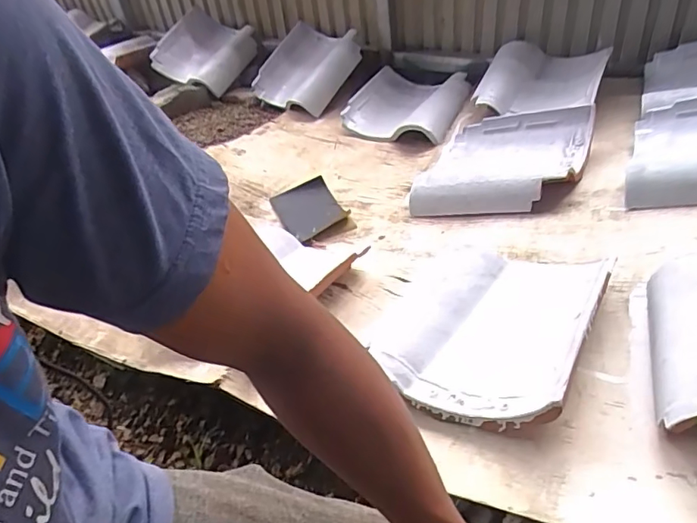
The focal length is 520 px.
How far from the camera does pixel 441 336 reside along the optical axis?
2.383 ft

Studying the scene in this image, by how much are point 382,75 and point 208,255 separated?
150.3cm

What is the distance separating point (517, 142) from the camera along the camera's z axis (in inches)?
46.35

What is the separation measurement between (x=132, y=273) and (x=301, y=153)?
1.27 meters

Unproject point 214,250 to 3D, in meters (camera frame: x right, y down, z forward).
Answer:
(-0.068, -0.006, 0.266)

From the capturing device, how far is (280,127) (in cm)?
157.7

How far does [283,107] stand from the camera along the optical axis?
1676 millimetres

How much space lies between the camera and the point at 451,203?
106.2cm

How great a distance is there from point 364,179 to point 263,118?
1.894 ft

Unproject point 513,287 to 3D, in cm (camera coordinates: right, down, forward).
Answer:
(25.5, 4.0, 79.3)

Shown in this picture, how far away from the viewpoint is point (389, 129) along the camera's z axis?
1.45m

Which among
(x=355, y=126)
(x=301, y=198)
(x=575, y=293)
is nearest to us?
(x=575, y=293)

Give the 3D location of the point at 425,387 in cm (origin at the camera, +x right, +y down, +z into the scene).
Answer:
(10.2, 16.6, 67.8)

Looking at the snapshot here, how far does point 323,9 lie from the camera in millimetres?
2153

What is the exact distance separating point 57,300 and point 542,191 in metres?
0.88

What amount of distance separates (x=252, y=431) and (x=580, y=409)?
47.3 centimetres

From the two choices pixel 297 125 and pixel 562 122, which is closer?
pixel 562 122

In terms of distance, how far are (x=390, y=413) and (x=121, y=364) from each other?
2.229ft

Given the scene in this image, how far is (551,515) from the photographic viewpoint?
514mm

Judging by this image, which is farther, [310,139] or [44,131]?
[310,139]

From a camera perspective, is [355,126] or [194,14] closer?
[355,126]

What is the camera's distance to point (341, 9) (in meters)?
2.02

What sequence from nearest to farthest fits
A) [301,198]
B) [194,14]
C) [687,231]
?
[687,231]
[301,198]
[194,14]
